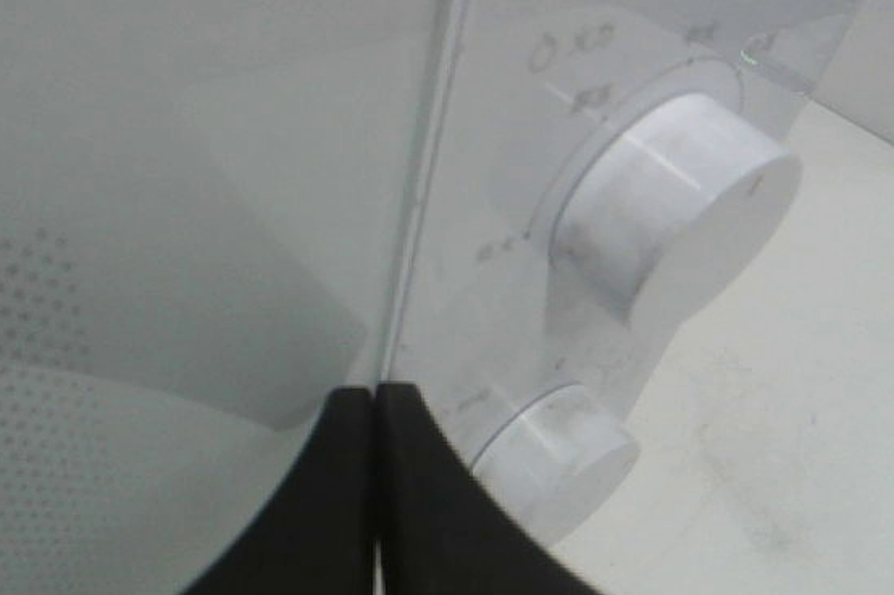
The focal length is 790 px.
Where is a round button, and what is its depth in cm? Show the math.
Position in the image: (680, 202)
Opposite edges: (598, 300), (746, 123)
Apparent size = √((746 - 598)² + (300 - 123)²) = 231 px
Real size ≈ 3.5 cm
Distance from the camera = focal length · real size / apparent size = 790 · 3.5 / 231 = 12.0 cm
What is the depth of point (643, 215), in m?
0.12
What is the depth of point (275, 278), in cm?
10.4
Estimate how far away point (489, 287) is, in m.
0.13
